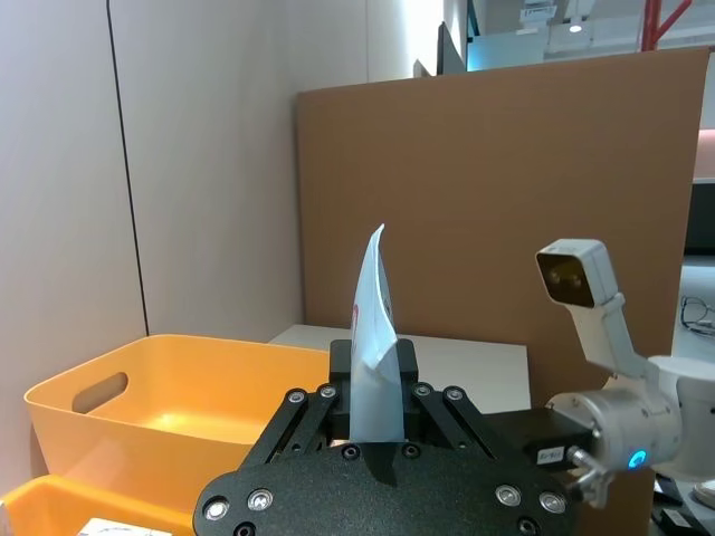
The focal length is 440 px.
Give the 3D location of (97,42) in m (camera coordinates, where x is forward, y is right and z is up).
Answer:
(0.499, -0.297, 0.261)

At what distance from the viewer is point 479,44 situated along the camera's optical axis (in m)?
3.834

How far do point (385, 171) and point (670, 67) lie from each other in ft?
1.596

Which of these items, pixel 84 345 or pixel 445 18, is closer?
pixel 84 345

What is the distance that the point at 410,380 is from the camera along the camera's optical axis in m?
0.164

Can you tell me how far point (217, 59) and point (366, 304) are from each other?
2.235 feet

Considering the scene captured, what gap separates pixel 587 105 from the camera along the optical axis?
28.31 inches

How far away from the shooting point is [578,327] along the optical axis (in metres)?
0.319

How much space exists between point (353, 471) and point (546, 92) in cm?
78.6

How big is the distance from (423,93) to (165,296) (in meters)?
0.579

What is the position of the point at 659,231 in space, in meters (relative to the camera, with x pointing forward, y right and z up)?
(0.710, 0.495, 0.063)

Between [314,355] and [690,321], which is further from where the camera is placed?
[690,321]

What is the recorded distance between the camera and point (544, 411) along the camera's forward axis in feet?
1.044

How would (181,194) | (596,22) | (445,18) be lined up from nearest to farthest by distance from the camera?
(181,194) → (445,18) → (596,22)

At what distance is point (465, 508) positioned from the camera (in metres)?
0.104

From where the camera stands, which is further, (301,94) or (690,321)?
(690,321)

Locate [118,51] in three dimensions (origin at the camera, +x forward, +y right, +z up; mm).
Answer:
(526, -287, 264)

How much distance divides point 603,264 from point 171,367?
1.787 feet

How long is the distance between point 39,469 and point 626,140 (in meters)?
0.918

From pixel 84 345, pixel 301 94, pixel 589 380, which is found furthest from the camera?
pixel 301 94

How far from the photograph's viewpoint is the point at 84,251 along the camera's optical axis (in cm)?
50.2

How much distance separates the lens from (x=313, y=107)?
0.917 meters

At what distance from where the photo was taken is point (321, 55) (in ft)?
3.418
